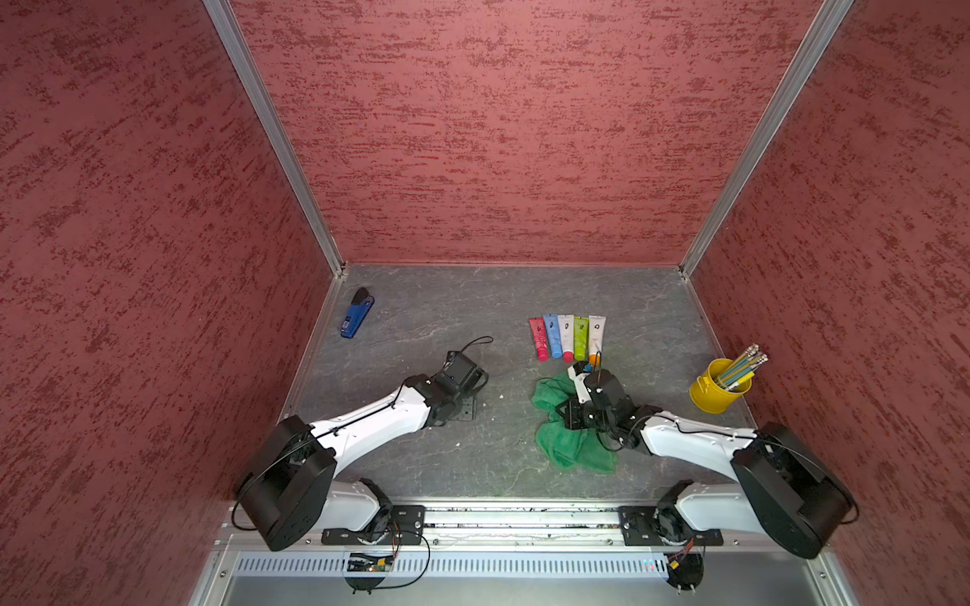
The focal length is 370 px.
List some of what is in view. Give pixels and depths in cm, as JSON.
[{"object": "pencils in cup", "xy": [744, 367], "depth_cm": 83.5}, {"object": "blue stapler", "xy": [362, 302], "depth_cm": 113.2}, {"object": "blue toothpaste tube", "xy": [551, 319], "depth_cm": 108.5}, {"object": "yellow cup", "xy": [705, 393], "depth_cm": 86.9}, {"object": "white tube pink cap", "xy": [566, 321], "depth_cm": 107.6}, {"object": "lime green toothpaste tube", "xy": [581, 324], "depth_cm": 107.1}]
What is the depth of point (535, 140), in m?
0.920
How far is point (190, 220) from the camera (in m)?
0.668
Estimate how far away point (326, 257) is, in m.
1.203
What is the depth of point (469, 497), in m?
0.795
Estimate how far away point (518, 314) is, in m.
1.113
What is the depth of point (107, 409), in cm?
52.7
